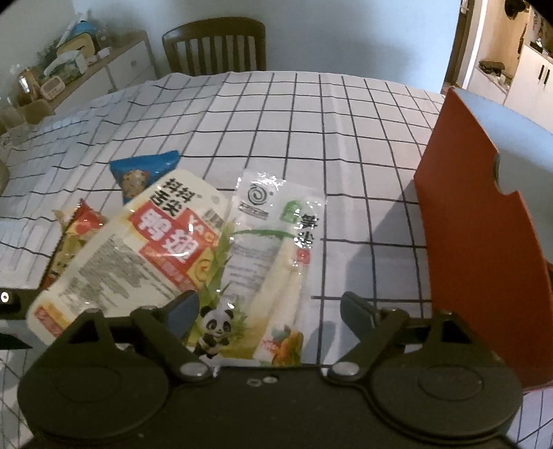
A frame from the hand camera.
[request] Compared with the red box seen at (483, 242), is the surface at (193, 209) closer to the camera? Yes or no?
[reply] No.
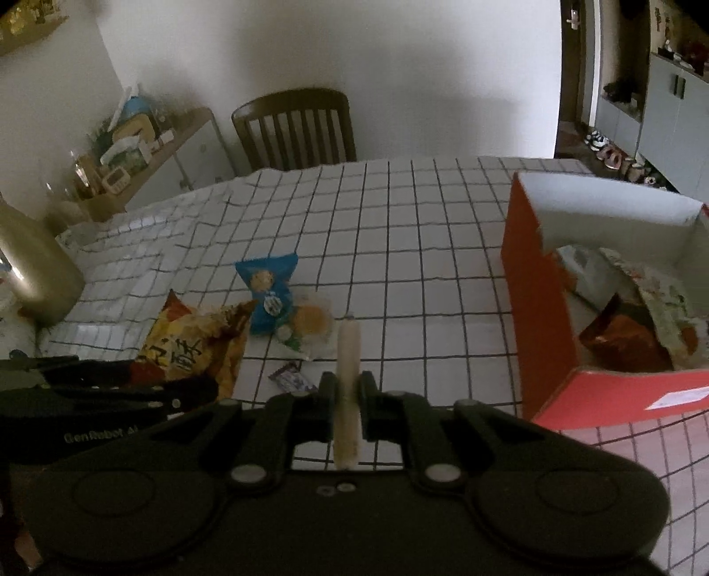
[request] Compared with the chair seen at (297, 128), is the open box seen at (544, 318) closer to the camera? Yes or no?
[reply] Yes.
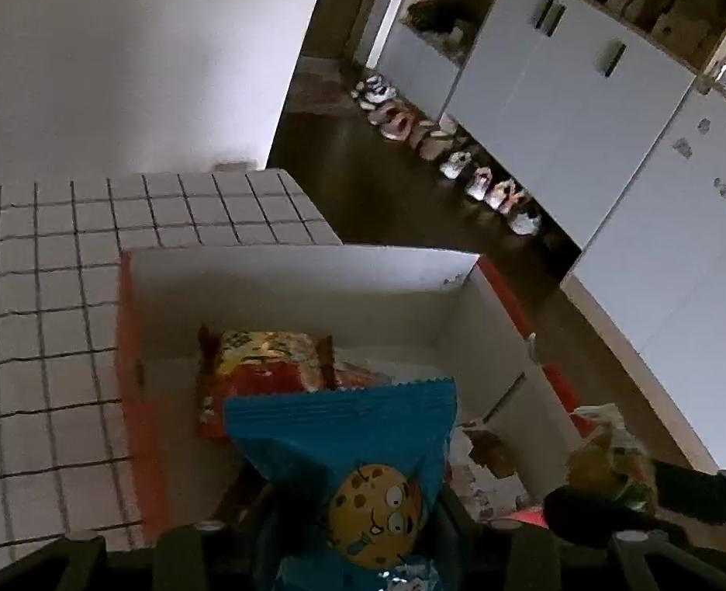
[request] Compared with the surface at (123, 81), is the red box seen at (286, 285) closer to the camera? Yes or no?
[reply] Yes.
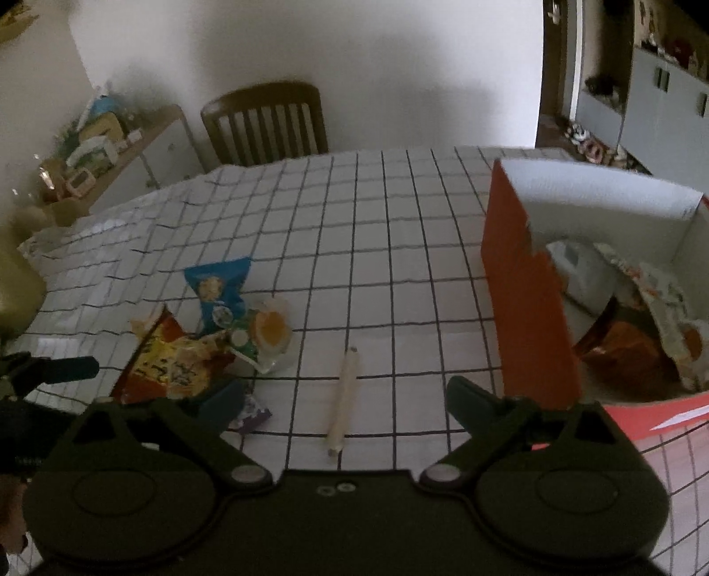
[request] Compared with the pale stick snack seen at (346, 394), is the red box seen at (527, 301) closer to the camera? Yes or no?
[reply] Yes.
